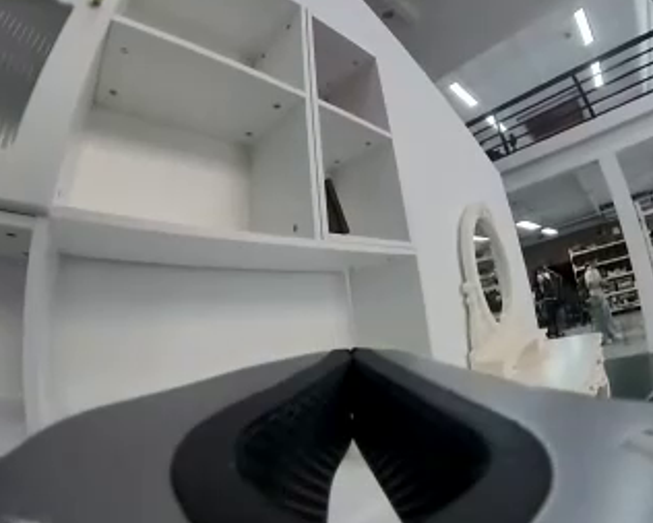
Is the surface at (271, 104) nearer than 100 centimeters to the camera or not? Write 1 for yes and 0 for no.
1
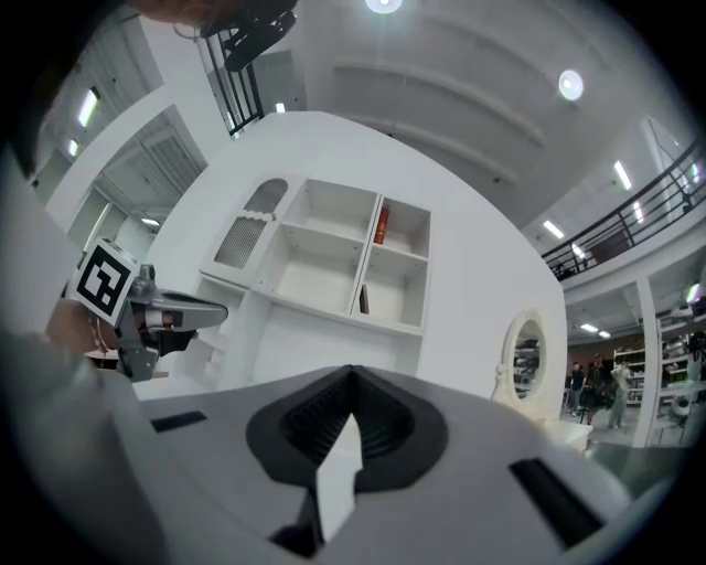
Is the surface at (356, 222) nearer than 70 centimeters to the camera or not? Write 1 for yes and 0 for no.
0
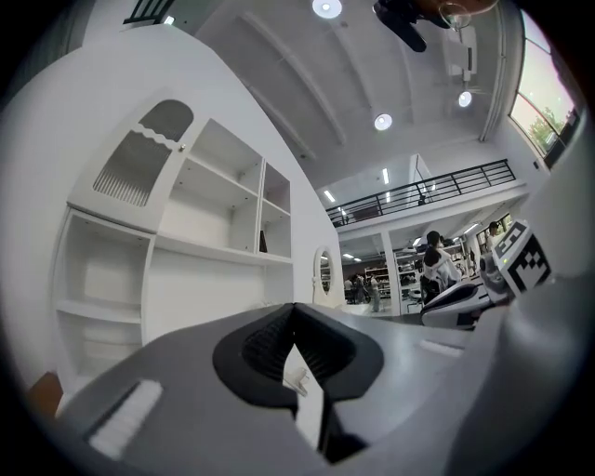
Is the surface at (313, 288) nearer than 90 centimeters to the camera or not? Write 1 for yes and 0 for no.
0
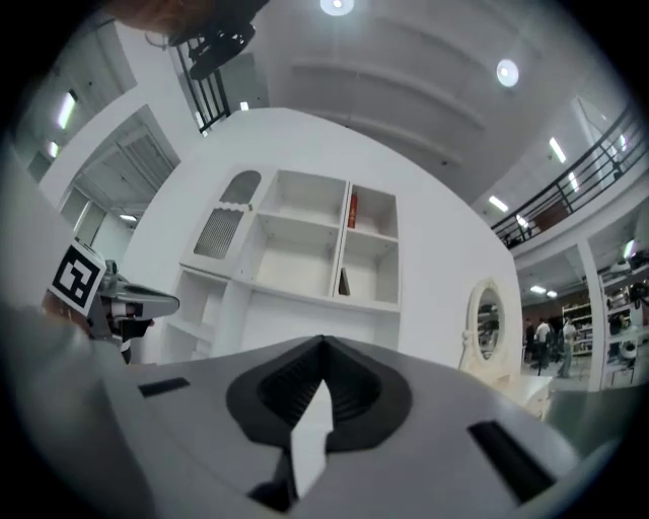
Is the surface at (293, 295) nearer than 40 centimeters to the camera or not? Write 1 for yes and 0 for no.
0
